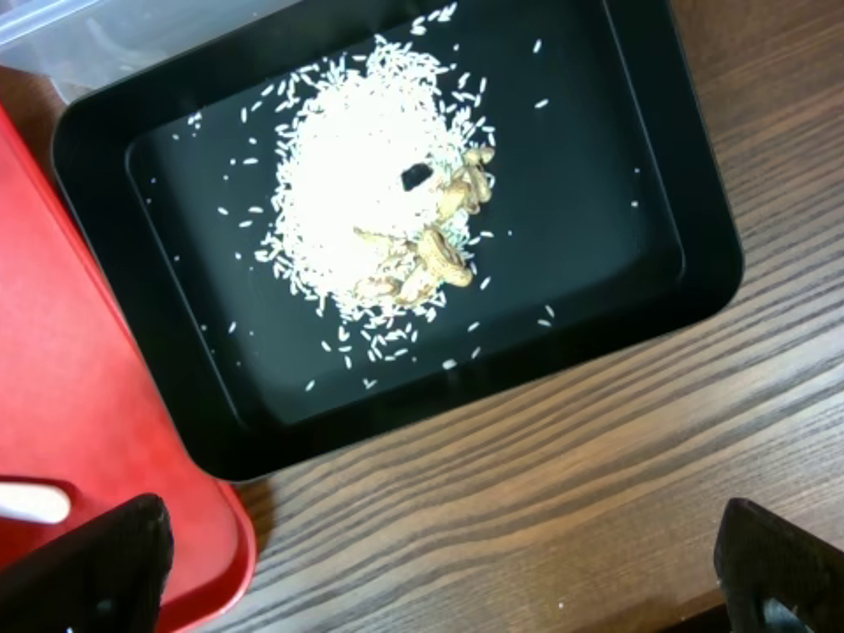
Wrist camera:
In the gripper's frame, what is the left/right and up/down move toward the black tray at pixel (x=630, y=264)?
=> right 9.2 centimeters, then down 2.4 centimeters
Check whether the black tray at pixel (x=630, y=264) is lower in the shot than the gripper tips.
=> no
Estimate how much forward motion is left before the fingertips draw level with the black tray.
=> ~19.9 centimeters
